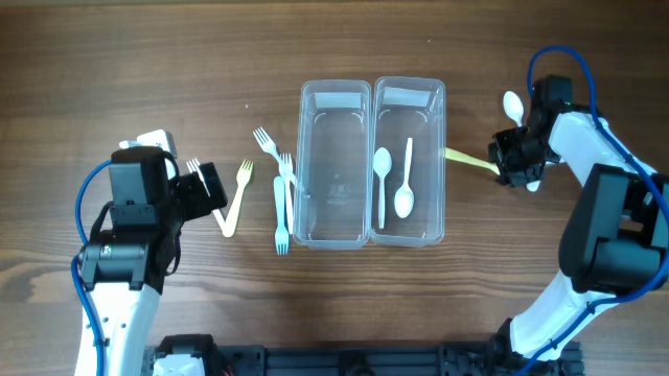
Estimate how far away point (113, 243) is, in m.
0.49
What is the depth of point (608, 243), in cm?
49.3
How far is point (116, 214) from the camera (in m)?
0.54
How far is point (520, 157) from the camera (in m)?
0.81
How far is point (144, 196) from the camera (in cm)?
52.9
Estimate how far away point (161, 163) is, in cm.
55.4
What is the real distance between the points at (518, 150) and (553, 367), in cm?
34.2
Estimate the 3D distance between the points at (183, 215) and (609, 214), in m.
0.50
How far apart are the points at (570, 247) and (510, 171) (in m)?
0.34
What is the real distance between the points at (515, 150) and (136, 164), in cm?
60.4
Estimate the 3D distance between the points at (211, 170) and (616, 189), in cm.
50.1
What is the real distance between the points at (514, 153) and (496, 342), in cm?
31.7
